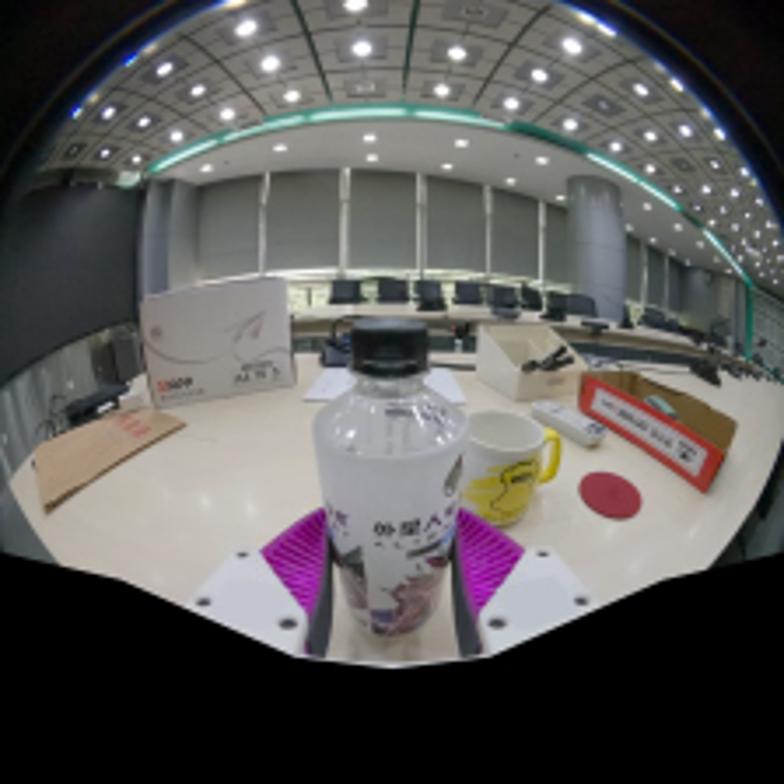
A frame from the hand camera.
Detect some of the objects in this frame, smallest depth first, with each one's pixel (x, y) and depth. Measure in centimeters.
yellow and white mug: [509, 456], 22.5 cm
red round coaster: [607, 495], 27.0 cm
white power strip: [551, 414], 43.4 cm
white cardboard box: [229, 337], 51.5 cm
white cardboard box: [502, 351], 56.0 cm
white paper sheet: [330, 383], 62.9 cm
black office chair: [579, 306], 311.9 cm
black office chair: [390, 292], 452.6 cm
black office chair: [341, 292], 454.4 cm
black office chair: [470, 292], 474.9 cm
black office chair: [498, 295], 492.5 cm
black office chair: [530, 299], 525.9 cm

